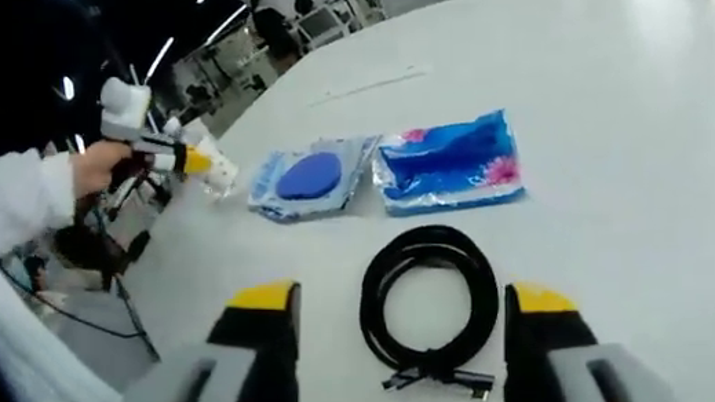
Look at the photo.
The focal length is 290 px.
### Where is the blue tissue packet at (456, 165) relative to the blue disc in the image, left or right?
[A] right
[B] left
A

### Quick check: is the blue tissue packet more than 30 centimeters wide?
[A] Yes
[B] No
B

